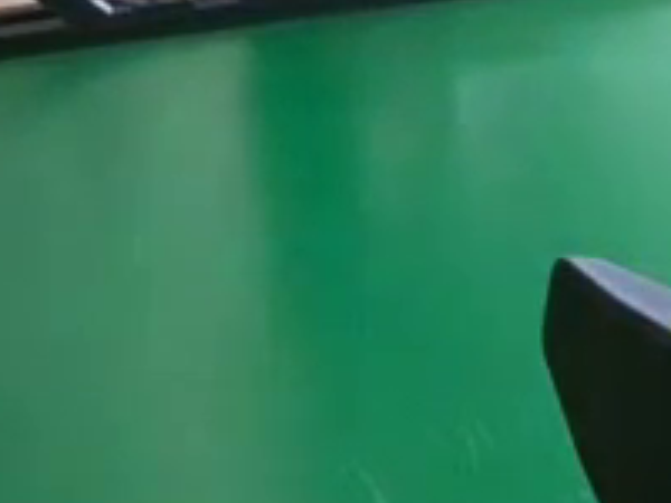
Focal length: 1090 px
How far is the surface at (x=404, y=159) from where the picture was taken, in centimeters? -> 54.6 centimeters
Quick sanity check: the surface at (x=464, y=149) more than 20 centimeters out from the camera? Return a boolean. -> true
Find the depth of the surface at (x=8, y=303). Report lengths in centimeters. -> 45.6 centimeters
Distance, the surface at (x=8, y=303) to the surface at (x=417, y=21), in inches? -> 14.3 inches
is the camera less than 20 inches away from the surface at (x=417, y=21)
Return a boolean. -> false
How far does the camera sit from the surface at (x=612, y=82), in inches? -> 23.9 inches
